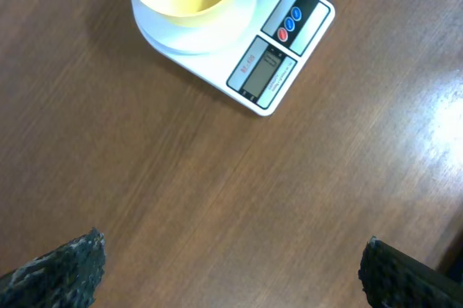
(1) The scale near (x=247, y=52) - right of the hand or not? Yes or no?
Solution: Yes
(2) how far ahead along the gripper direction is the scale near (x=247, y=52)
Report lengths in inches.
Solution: 10.3
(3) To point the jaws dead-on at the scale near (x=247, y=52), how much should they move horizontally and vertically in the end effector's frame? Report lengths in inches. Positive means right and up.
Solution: 0.5, 1.5
